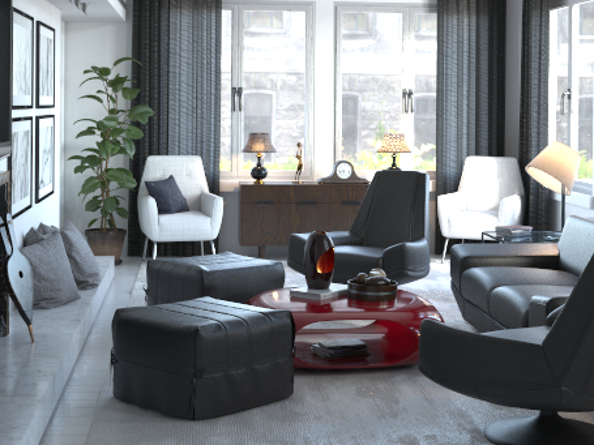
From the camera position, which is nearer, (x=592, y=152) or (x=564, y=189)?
(x=564, y=189)

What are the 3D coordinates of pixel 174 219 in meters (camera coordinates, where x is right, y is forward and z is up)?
(-0.91, 8.69, 0.02)

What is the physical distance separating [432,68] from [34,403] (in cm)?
601

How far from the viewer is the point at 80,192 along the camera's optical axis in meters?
8.75

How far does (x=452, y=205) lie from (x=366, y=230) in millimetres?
1902

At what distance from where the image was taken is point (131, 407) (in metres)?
4.81

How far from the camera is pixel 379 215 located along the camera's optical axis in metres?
7.38

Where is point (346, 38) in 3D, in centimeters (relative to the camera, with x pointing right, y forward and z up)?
(41, 949, 152)

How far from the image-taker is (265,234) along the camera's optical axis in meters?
9.07

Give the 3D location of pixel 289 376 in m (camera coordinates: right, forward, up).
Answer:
(-0.03, 4.94, -0.64)

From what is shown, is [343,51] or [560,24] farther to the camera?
[343,51]

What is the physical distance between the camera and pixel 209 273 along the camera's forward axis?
6.13m

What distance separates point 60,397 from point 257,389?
86 cm

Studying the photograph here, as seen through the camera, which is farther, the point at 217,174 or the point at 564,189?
the point at 217,174

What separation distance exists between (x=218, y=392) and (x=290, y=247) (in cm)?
250

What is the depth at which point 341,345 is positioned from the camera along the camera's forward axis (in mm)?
5719

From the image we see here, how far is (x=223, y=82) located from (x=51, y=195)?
218cm

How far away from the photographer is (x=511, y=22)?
31.4ft

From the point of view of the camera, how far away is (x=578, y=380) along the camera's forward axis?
13.0 ft

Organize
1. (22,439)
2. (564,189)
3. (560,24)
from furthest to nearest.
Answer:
1. (560,24)
2. (564,189)
3. (22,439)

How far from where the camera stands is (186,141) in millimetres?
9294

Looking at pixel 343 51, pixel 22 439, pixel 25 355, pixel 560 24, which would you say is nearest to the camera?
pixel 22 439

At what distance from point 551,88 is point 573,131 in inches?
26.4
